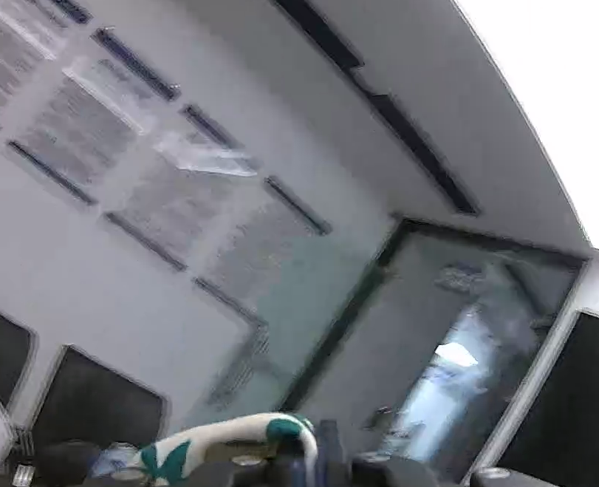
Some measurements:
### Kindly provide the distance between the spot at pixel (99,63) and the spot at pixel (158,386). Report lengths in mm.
Estimated: 1892 mm.

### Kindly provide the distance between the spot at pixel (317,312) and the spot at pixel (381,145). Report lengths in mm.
Estimated: 1185 mm.

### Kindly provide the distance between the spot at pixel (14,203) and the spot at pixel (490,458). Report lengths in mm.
Estimated: 2752 mm.

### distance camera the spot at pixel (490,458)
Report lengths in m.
Its depth is about 2.460 m.

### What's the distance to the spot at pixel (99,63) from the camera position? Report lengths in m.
About 2.726 m.

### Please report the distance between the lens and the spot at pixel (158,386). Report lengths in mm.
Around 3174 mm.

